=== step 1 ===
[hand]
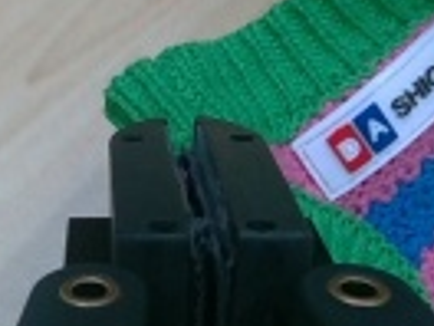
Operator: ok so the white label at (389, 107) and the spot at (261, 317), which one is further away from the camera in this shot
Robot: The more distant is the white label at (389, 107).
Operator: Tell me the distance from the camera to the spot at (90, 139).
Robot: 7.2 inches or so.
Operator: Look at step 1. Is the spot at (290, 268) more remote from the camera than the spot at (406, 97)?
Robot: Nope.
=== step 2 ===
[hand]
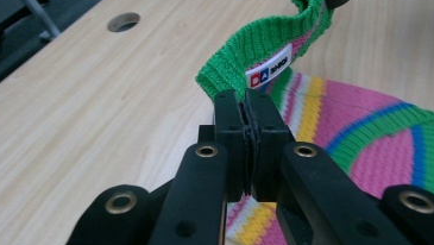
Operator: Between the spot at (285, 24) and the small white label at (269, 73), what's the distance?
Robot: Roughly 1.1 inches in a straight line.
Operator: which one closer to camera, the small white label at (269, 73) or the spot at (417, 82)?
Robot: The small white label at (269, 73), it seems.
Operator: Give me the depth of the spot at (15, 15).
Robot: It's about 49.2 inches away.
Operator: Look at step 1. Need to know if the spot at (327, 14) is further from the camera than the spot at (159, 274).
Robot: Yep.
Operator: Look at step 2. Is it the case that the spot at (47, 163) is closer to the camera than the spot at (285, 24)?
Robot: Nope.
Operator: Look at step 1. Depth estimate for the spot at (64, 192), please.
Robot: Looks like 6.8 inches.
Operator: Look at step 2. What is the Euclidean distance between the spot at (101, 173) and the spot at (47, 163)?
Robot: 2.4 inches or so.
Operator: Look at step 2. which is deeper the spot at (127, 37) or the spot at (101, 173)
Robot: The spot at (127, 37) is the farther one.
